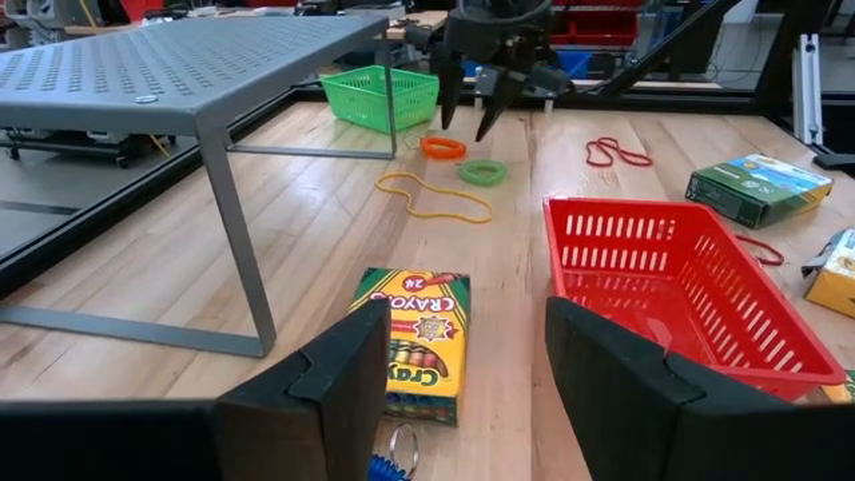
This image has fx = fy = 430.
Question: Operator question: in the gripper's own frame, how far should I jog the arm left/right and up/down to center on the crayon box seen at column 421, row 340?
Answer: left by 16 millimeters / down by 78 millimeters

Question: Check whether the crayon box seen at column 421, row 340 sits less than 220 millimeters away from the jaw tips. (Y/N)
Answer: Y

